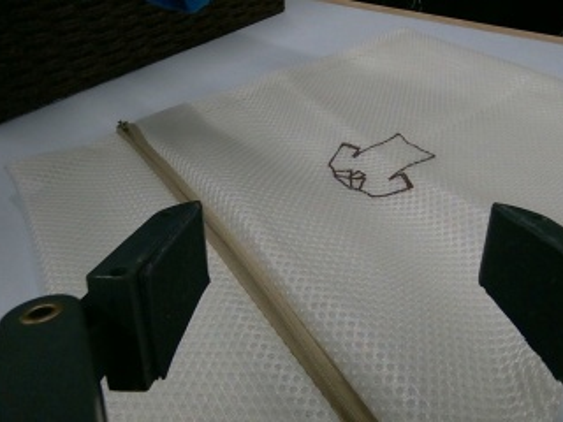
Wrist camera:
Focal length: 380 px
Calculate the distance from the bag seen at <456, 264> to the surface at <111, 55>.
=> 35.2 cm
Is the bag seen at <456, 264> at a shallower depth than the surface at <368, 116>?
=> yes
Tell me how far into the scene the surface at <454, 243> sits, measured from the camera.
=> 18.9 cm
